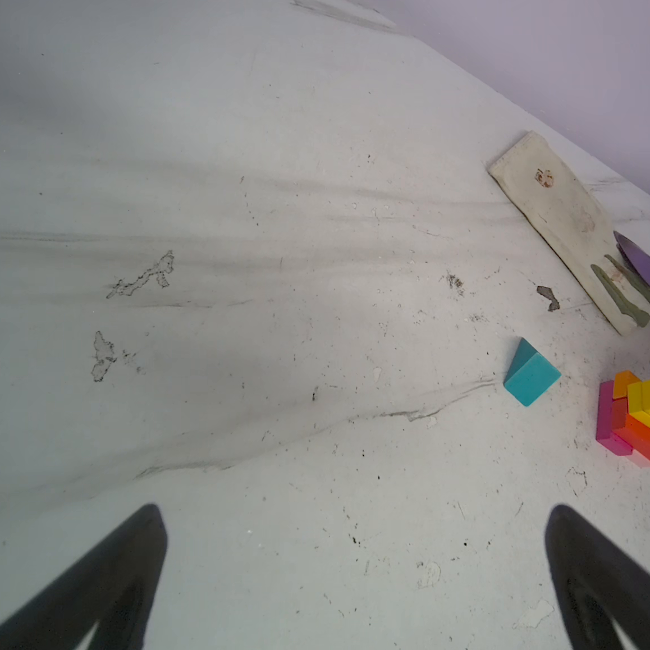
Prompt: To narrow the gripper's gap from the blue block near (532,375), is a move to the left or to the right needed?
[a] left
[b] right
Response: b

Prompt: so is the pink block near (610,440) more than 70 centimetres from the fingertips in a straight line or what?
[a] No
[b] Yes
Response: a

